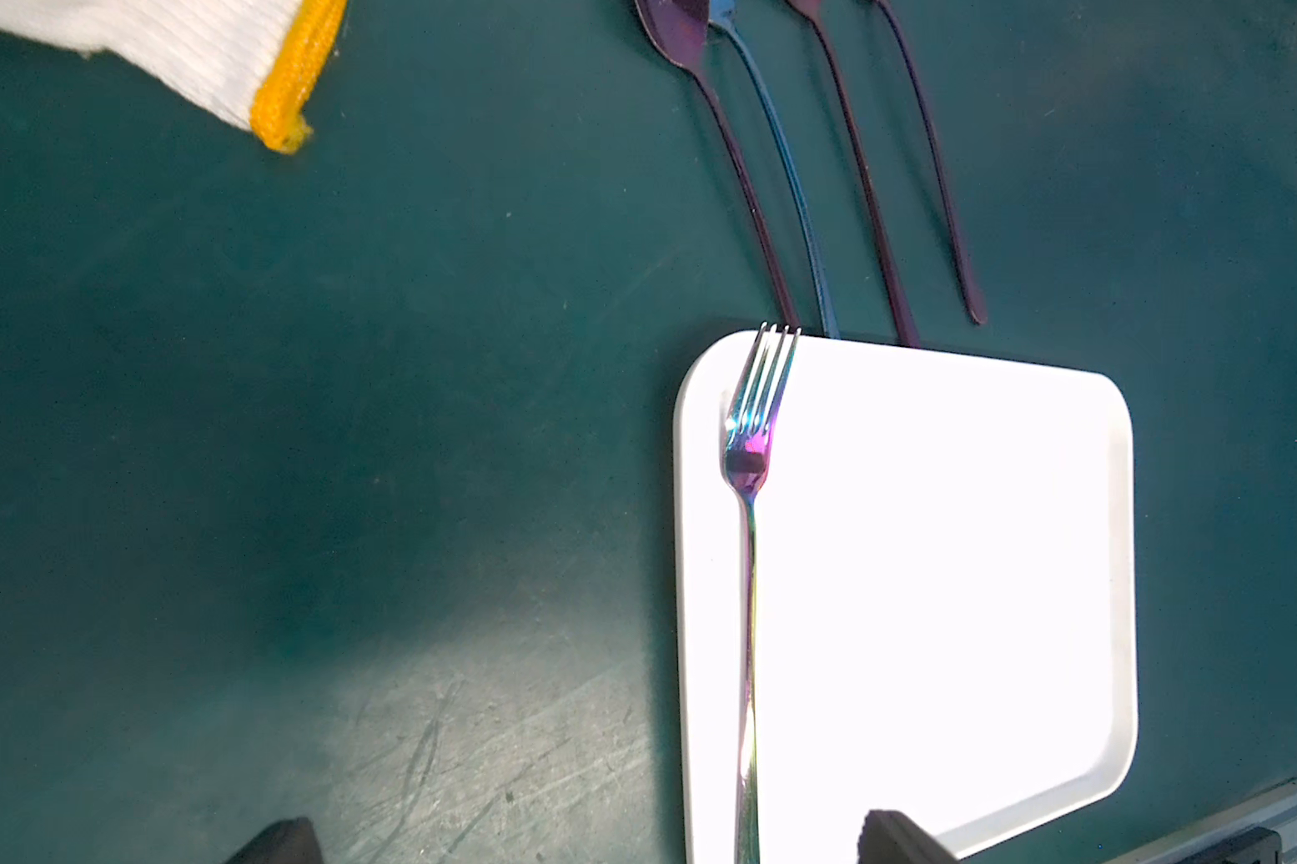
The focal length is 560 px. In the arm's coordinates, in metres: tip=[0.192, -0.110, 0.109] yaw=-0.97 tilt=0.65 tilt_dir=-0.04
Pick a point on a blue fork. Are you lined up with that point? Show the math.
Blue fork: at (814, 263)
Where the gripper would land if lowered straight down: (469, 660)
Offset right in the picture ≈ 0.144 m
Offset up in the picture ≈ 0.144 m
Picture right, in the arm's axes = (cos(yaw), sin(yaw)) = (cos(-0.97), sin(-0.97)) = (0.565, -0.825)
Picture up, in the arm's axes = (-sin(yaw), cos(yaw)) = (0.825, 0.565)
Move = offset right * picture right + offset up * picture up = 0.144 * (0.565, -0.825) + 0.144 * (0.825, 0.565) = (0.200, -0.037) m
Target = tip + move = (0.192, -0.110) + (0.200, -0.037) = (0.392, -0.147) m
Distance to move = sqrt(0.200^2 + (-0.037)^2) = 0.203 m
Lined up (within 0.02 m)? 0.203 >= 0.02, so no
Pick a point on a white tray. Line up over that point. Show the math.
White tray: at (947, 496)
Where the gripper would land if lowered straight down: (469, 660)
Offset right in the picture ≈ 0.232 m
Offset up in the picture ≈ 0.052 m
Picture right, in the arm's axes = (cos(yaw), sin(yaw)) = (cos(-0.97), sin(-0.97)) = (0.565, -0.825)
Picture up, in the arm's axes = (-sin(yaw), cos(yaw)) = (0.825, 0.565)
Move = offset right * picture right + offset up * picture up = 0.232 * (0.565, -0.825) + 0.052 * (0.825, 0.565) = (0.174, -0.162) m
Target = tip + move = (0.192, -0.110) + (0.174, -0.162) = (0.366, -0.272) m
Distance to move = sqrt(0.174^2 + (-0.162)^2) = 0.238 m
Lined up before the move (within 0.02 m)? 0.238 >= 0.02, so no
